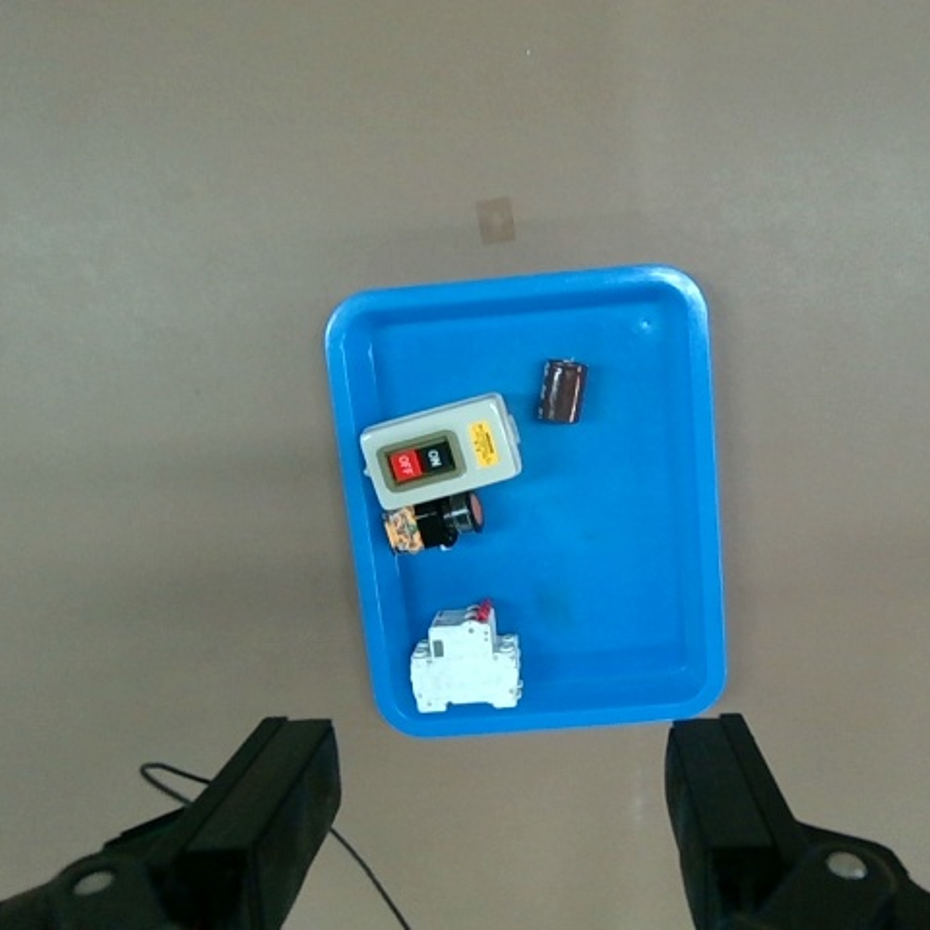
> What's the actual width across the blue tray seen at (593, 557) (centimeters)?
Approximately 26.0 cm.
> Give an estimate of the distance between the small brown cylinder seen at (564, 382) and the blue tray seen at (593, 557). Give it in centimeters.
Estimated: 13.7 cm.
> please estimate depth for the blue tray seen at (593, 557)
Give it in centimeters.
Roughly 57.2 cm.
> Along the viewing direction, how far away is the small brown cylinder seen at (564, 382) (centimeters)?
Approximately 52.4 cm.
